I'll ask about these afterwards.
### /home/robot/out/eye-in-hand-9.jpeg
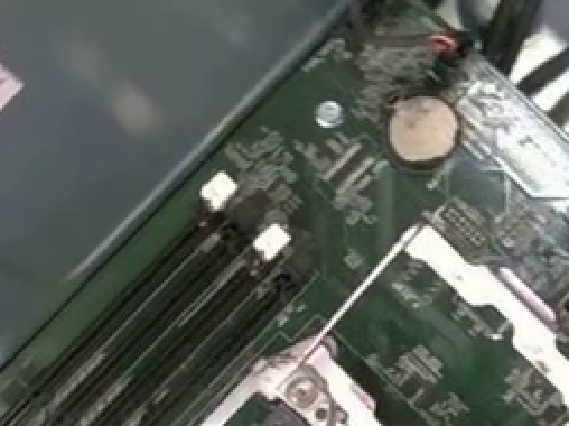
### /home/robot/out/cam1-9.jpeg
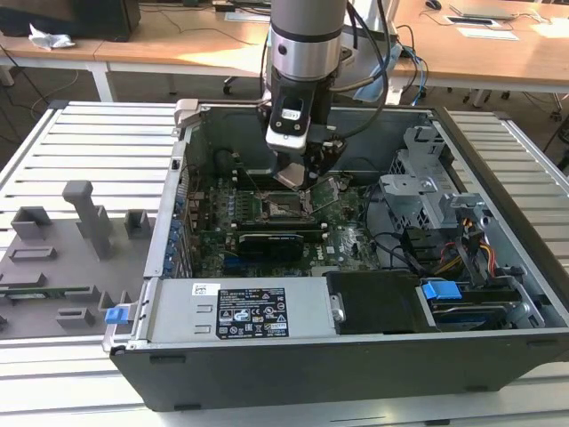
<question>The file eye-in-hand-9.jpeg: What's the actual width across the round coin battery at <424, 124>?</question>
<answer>2.1 centimeters.</answer>
